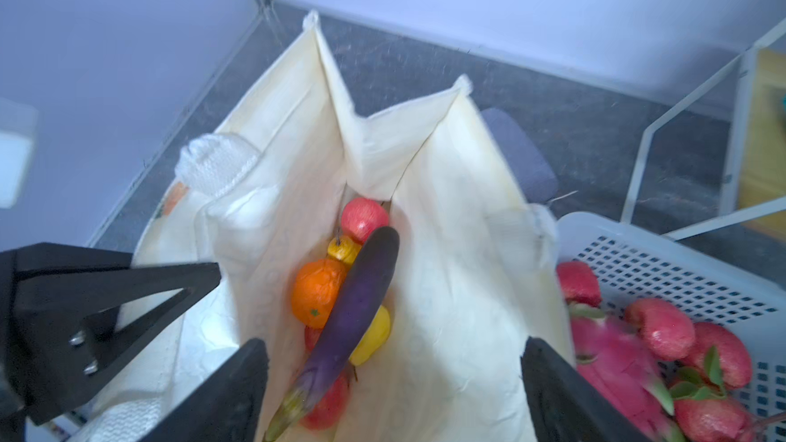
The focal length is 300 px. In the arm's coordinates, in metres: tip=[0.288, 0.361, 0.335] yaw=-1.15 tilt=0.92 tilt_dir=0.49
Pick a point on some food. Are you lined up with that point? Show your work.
Food: pixel (319, 278)
Where the gripper would land if it went straight down: (412, 343)
Offset right in the image ≈ -0.097 m
Offset up in the image ≈ 0.059 m
Image right, in the arm's axes = (cos(yaw), sin(yaw)) = (cos(-1.15), sin(-1.15)) = (0.408, -0.913)
Image up, in the arm's axes = (-sin(yaw), cos(yaw)) = (0.913, 0.408)
Move = offset right * image right + offset up * image up = -0.097 * (0.408, -0.913) + 0.059 * (0.913, 0.408) = (0.014, 0.113) m
Target = tip + move = (0.288, 0.361) + (0.014, 0.113) = (0.302, 0.474) m
Length of the move = sqrt(0.014^2 + 0.113^2) = 0.114 m
Lined up (within 0.02 m)? 0.114 >= 0.02, so no
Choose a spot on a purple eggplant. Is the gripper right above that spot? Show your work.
Purple eggplant: pixel (358, 300)
Where the gripper would land if it went straight down: (412, 343)
Offset right in the image ≈ -0.053 m
Offset up in the image ≈ 0.037 m
Image right, in the arm's axes = (cos(yaw), sin(yaw)) = (cos(-1.15), sin(-1.15)) = (0.408, -0.913)
Image up, in the arm's axes = (-sin(yaw), cos(yaw)) = (0.913, 0.408)
Move = offset right * image right + offset up * image up = -0.053 * (0.408, -0.913) + 0.037 * (0.913, 0.408) = (0.012, 0.063) m
Target = tip + move = (0.288, 0.361) + (0.012, 0.063) = (0.300, 0.424) m
Length of the move = sqrt(0.012^2 + 0.063^2) = 0.064 m
Lined up (within 0.02 m)? 0.064 >= 0.02, so no
